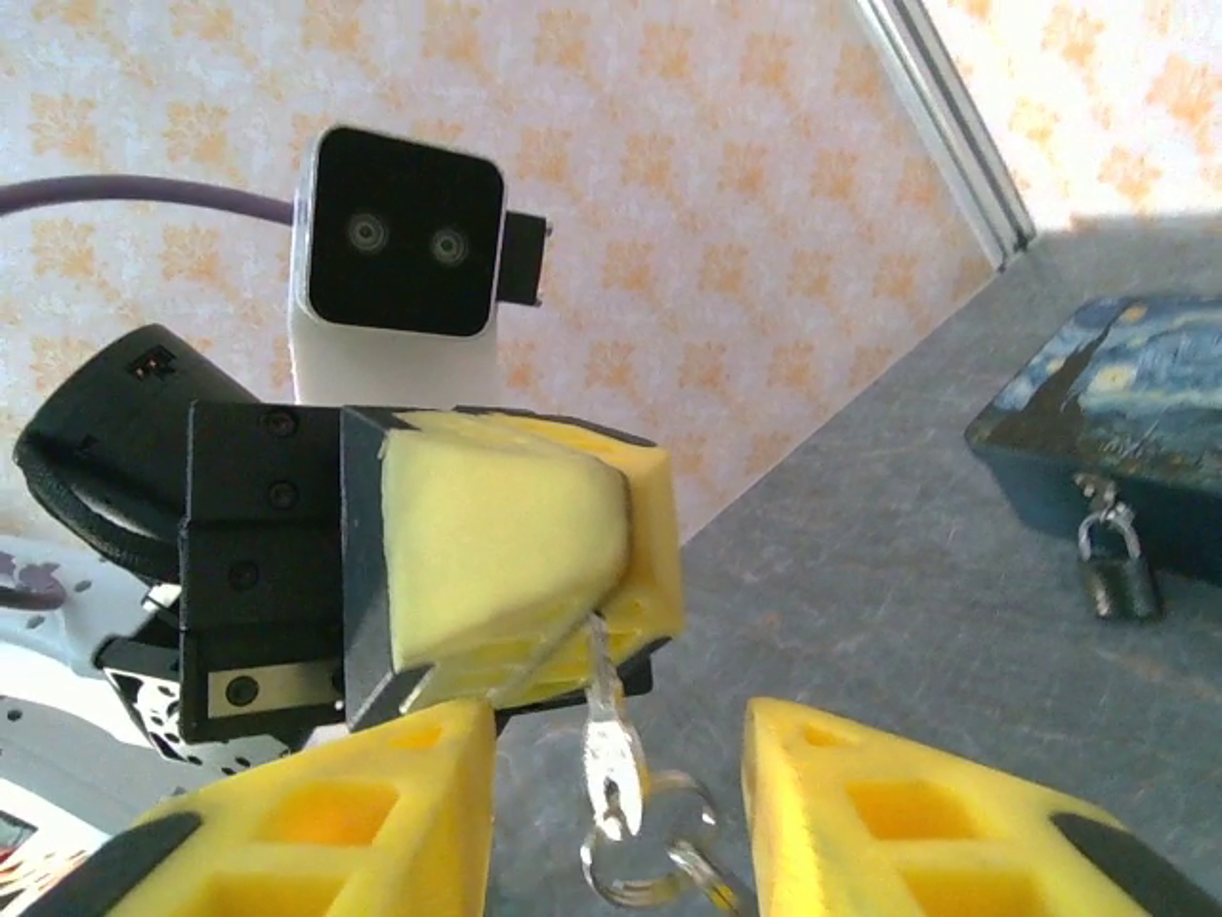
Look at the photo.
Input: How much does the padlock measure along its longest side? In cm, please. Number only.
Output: 5.3
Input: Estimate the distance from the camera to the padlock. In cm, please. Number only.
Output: 36.0
